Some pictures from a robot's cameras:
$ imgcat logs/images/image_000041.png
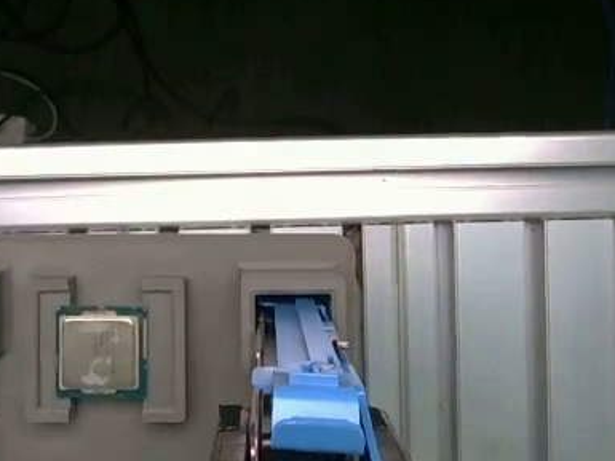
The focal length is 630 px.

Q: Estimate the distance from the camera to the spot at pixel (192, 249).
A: 10.6 inches.
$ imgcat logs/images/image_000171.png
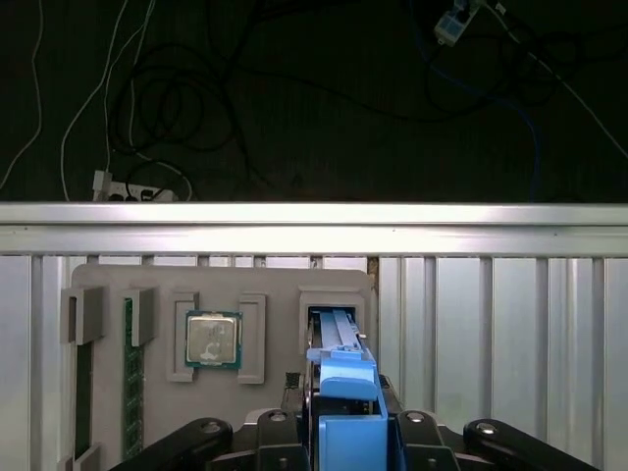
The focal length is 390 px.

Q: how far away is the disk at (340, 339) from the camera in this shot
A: 6.9 inches.
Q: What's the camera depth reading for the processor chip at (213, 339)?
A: 10.1 inches.
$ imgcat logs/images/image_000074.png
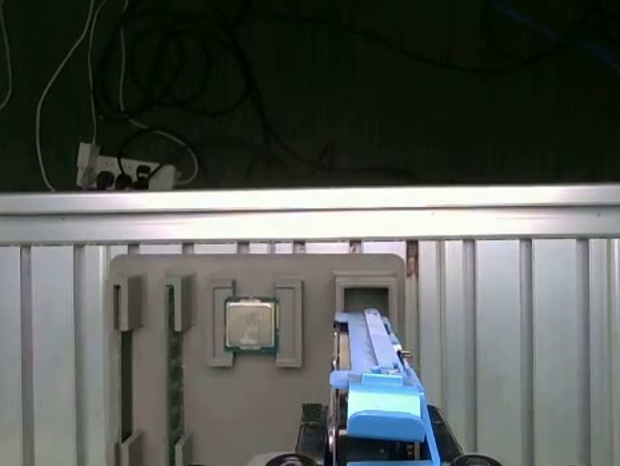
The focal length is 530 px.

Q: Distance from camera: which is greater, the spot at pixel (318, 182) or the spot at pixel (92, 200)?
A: The spot at pixel (318, 182).
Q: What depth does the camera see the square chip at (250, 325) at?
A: 14.1 inches.
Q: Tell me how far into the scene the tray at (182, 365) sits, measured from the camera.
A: 14.6 inches.
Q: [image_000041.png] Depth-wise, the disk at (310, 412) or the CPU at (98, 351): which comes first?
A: The disk.
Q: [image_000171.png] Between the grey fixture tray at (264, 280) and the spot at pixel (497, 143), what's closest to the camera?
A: The grey fixture tray at (264, 280).
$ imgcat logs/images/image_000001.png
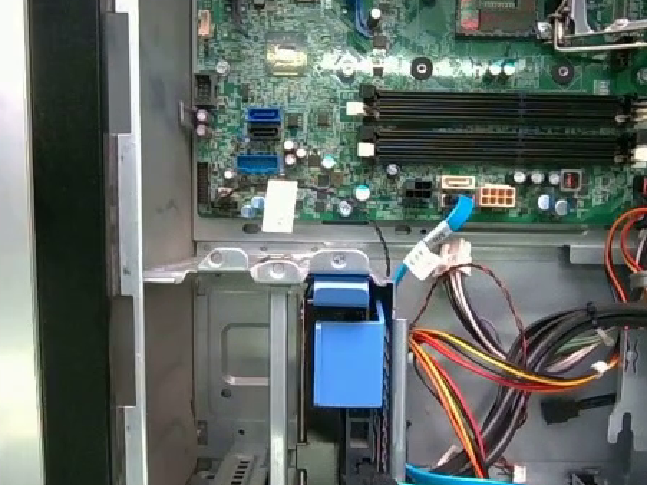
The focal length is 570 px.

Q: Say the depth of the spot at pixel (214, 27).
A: 12.0 inches.
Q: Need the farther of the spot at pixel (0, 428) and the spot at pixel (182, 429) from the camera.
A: The spot at pixel (0, 428).
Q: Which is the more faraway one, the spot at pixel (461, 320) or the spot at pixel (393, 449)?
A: The spot at pixel (461, 320).
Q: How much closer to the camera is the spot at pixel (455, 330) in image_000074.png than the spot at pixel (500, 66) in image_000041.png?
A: 30.1 inches.
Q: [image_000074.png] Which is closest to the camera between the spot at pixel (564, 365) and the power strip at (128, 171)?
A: The spot at pixel (564, 365).
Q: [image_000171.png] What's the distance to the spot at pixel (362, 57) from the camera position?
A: 44.1 inches.
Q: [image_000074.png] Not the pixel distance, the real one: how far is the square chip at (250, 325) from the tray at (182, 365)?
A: 2.3 inches.
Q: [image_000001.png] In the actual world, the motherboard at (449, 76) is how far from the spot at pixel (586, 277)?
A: 5.3 inches.
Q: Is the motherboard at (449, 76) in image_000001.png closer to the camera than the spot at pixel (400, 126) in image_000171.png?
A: Yes.
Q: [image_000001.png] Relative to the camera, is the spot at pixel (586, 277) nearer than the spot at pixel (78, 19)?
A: No.
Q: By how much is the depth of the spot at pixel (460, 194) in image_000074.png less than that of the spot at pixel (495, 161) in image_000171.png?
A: 29.6 inches.
